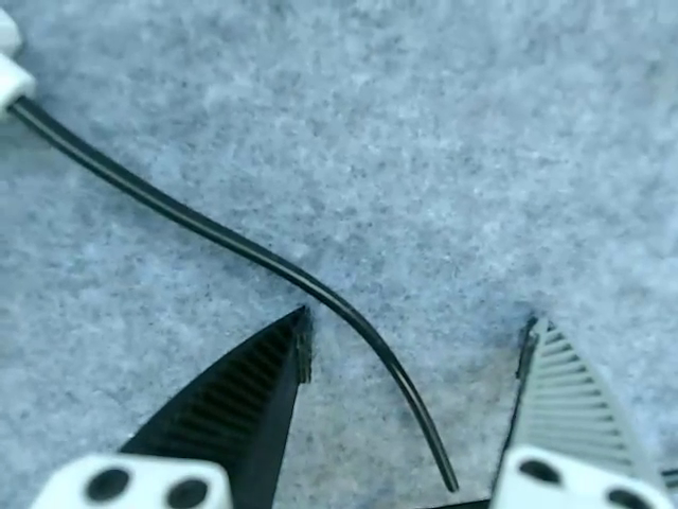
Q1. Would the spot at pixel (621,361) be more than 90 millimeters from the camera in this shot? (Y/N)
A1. Y

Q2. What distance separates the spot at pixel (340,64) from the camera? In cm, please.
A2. 11.3 centimeters

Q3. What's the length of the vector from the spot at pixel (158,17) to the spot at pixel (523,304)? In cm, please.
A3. 11.6 centimeters

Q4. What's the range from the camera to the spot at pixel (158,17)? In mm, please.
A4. 109 millimeters

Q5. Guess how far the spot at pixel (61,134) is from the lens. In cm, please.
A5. 10.3 centimeters

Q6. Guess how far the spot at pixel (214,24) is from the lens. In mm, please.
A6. 110 millimeters

